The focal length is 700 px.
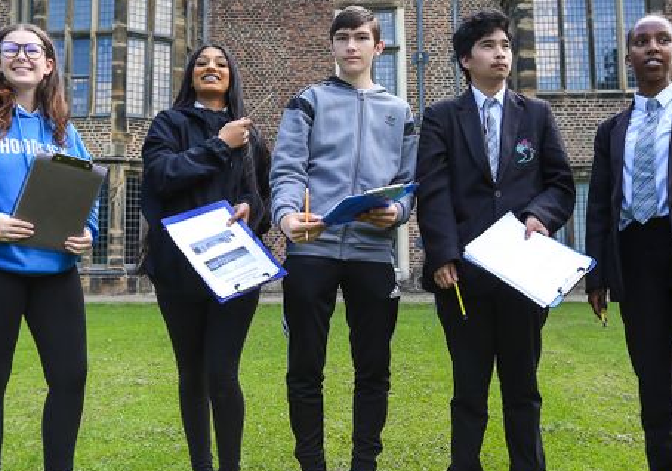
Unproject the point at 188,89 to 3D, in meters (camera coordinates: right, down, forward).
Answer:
(-0.71, -0.70, 3.33)

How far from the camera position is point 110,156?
13.6m

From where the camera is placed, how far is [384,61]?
1487cm

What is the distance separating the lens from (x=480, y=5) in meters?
14.5

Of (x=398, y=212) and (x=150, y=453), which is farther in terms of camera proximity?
(x=150, y=453)

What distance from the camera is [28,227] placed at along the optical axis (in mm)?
2838

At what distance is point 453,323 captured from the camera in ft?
10.5

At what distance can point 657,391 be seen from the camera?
3.04m

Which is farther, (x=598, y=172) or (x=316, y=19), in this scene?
(x=316, y=19)

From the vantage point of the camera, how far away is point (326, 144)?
3187mm

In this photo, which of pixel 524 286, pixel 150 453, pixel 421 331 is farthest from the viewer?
pixel 421 331

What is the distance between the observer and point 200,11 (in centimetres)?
1475

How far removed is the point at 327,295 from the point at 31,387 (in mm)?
3481

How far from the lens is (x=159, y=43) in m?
14.0

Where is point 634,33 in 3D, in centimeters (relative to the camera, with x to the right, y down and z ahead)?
(133, -90, 302)

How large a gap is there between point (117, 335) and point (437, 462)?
538 centimetres

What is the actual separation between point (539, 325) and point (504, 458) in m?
1.06

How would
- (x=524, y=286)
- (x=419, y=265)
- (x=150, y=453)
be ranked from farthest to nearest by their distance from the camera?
(x=419, y=265)
(x=150, y=453)
(x=524, y=286)

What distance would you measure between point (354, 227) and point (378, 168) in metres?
0.31

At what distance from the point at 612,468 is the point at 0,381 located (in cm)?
291

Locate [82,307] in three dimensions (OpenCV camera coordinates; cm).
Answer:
(-114, 32, 322)

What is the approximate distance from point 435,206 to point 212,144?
1033mm

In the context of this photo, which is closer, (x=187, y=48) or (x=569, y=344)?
(x=569, y=344)
